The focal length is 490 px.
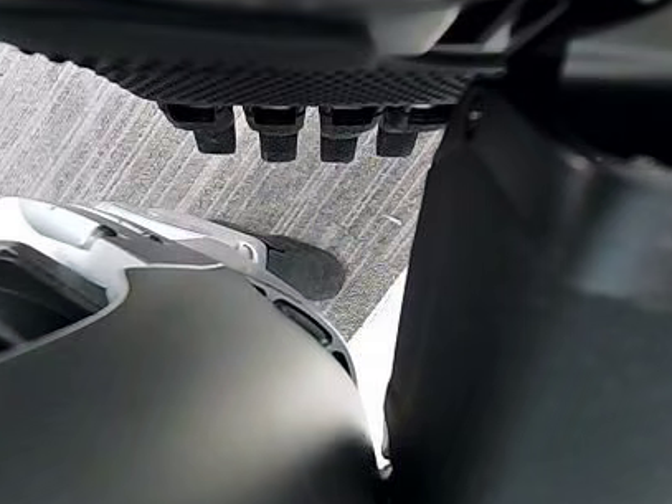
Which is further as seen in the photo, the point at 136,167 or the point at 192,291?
the point at 136,167

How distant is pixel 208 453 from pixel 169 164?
546mm

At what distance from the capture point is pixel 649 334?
47 millimetres

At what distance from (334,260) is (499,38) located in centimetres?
53.5

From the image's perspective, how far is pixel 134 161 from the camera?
1.830 feet

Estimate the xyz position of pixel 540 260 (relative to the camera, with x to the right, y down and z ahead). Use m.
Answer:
(0.019, 0.001, 0.047)

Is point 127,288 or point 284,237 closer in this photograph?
point 127,288

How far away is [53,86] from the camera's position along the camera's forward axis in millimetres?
539

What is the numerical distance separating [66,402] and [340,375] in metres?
0.060

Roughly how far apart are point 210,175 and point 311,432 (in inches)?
20.59

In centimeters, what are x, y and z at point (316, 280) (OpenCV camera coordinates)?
(-2.4, 3.3, 58.5)

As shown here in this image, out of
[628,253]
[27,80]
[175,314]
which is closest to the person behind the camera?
[628,253]

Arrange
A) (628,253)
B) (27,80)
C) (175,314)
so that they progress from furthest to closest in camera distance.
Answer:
(27,80) > (175,314) > (628,253)

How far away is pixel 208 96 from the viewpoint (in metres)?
0.088

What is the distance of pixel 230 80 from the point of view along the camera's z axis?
7.6 cm

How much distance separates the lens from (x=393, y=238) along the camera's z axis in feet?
1.952

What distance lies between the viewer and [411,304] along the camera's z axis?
7.6 centimetres

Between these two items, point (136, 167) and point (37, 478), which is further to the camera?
point (136, 167)

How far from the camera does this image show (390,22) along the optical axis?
5.2 centimetres

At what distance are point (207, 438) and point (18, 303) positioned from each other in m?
0.045

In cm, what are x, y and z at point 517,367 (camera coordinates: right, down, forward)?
(1.9, 1.2, 5.2)

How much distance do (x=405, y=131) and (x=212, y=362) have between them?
75mm

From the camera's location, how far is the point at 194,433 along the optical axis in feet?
0.204
